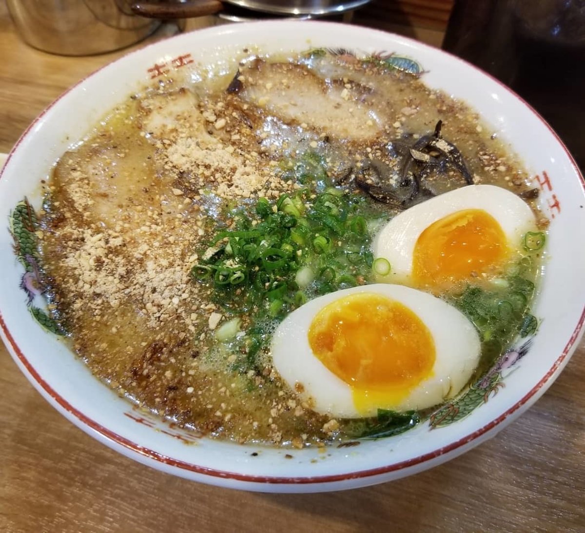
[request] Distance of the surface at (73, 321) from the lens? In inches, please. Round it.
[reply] 7 inches, roughly.
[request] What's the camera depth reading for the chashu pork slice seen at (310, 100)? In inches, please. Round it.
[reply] It's roughly 9 inches from the lens.
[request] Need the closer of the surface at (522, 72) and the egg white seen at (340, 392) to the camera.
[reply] The egg white seen at (340, 392), by the look of it.
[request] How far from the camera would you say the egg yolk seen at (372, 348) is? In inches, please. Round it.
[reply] About 7 inches from the camera.
